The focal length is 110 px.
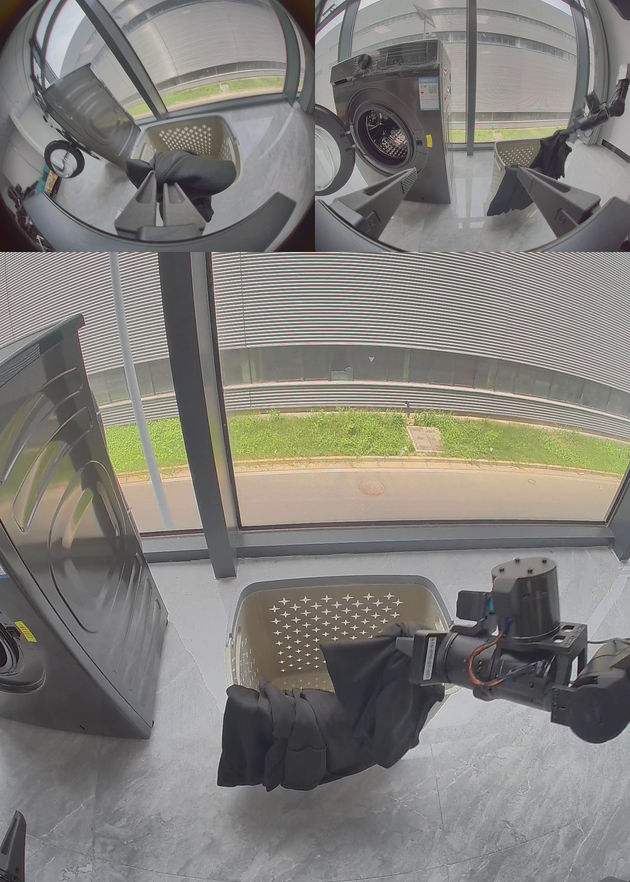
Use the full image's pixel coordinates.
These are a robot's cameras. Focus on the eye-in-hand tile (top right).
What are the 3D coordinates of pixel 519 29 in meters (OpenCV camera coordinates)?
(0.501, -0.942, 0.777)

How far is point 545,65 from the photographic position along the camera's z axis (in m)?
0.951

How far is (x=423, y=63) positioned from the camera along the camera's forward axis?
0.279 metres

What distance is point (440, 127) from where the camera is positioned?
380 millimetres

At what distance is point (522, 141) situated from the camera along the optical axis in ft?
2.255

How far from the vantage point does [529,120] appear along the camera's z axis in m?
1.190

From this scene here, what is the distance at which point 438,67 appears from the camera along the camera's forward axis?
0.300 m

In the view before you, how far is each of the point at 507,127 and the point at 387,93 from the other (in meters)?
1.142

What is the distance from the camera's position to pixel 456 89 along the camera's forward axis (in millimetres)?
949

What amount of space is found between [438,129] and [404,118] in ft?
0.449

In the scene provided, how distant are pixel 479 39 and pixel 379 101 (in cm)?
95.9

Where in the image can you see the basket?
[514, 155]

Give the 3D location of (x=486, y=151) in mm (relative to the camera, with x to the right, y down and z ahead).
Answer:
(149, 280, 1173)

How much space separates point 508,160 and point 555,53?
1.293m

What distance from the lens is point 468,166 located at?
95.3cm

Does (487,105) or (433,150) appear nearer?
(433,150)

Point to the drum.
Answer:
(383,134)

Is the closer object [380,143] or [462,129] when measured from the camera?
[380,143]
